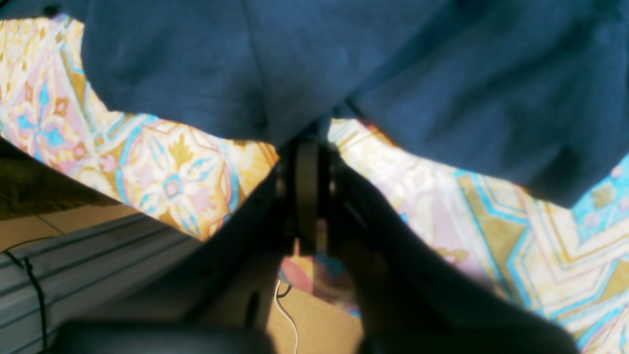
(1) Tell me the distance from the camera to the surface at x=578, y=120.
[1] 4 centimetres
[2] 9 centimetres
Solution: [2] 9 centimetres
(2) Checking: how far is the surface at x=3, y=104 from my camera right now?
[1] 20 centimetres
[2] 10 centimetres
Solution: [1] 20 centimetres
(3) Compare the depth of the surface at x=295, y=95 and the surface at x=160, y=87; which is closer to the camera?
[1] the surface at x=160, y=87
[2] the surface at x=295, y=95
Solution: [2] the surface at x=295, y=95
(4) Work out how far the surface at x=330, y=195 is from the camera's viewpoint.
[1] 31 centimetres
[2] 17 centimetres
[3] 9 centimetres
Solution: [3] 9 centimetres
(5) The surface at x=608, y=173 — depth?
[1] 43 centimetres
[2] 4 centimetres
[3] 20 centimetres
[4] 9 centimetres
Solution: [4] 9 centimetres
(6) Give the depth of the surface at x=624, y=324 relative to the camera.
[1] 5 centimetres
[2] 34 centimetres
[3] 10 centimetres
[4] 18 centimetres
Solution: [3] 10 centimetres
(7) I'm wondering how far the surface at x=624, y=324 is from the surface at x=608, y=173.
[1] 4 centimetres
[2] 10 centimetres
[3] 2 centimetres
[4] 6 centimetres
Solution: [4] 6 centimetres
